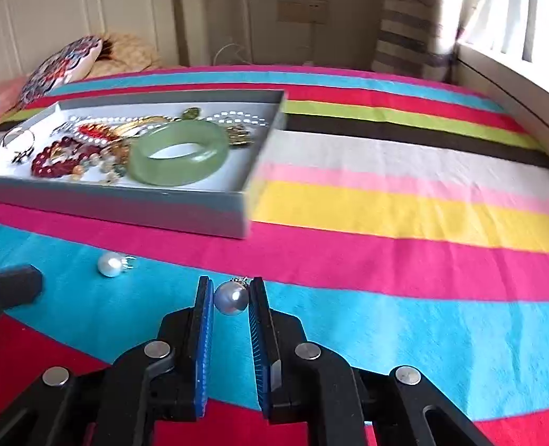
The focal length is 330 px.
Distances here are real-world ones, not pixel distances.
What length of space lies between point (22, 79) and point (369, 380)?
5.491 feet

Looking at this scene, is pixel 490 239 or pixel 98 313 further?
pixel 490 239

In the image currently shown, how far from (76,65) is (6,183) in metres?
0.83

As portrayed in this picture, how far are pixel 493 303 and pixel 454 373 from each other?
0.05m

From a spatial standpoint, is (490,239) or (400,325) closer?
(400,325)

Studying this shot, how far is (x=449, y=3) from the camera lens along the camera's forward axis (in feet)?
1.43

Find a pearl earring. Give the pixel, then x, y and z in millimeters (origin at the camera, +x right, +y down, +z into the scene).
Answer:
(232, 296), at (-15, 27, 114)

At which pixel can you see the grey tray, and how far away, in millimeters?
(119,205), 180 millimeters

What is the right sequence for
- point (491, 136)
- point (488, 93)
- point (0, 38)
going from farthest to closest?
1. point (0, 38)
2. point (488, 93)
3. point (491, 136)

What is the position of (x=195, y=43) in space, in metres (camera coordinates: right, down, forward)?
(-0.271, -0.653, 1.029)

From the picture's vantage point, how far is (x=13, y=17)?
95.9 centimetres

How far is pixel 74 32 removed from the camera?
3.361ft

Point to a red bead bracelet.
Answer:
(55,161)

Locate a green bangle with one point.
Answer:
[179, 152]

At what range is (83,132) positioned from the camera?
25.9cm

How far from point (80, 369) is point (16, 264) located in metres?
0.10

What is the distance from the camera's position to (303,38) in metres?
1.01

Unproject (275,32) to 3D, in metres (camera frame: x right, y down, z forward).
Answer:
(0.022, -0.668, 1.011)

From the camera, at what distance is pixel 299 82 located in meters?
0.42

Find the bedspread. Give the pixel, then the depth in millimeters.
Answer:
(435,334), 133 millimeters

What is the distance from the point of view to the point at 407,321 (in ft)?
0.46

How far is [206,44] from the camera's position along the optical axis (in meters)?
1.04
